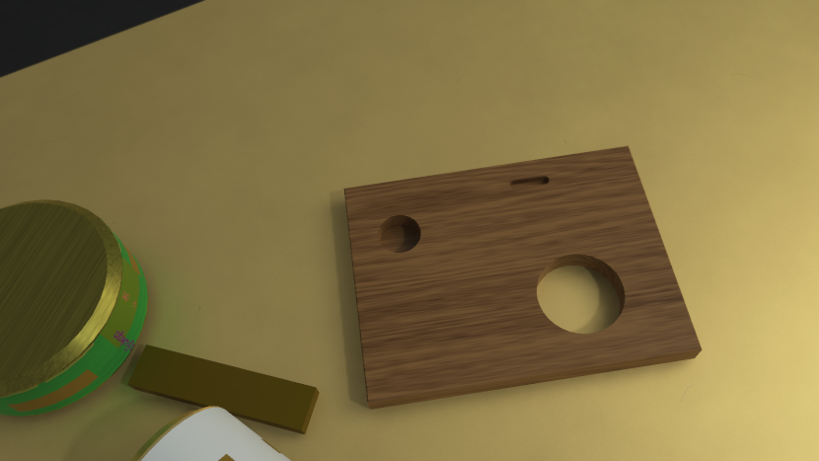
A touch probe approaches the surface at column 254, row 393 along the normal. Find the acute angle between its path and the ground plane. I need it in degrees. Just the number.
90
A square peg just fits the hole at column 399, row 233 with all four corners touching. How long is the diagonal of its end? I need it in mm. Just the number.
19
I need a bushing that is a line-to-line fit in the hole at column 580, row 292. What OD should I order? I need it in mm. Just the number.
35
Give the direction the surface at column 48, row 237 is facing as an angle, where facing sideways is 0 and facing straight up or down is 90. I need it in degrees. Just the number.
90
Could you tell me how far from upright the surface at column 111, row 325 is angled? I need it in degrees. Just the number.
1
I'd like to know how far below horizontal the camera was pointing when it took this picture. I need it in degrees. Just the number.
60
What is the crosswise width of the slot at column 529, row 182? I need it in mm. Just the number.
4
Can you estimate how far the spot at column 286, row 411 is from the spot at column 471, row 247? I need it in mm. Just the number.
101
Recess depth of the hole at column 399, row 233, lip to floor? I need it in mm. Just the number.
9
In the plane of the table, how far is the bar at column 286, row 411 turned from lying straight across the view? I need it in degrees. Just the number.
15
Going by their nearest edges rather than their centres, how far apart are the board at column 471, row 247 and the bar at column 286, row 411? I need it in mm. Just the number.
20
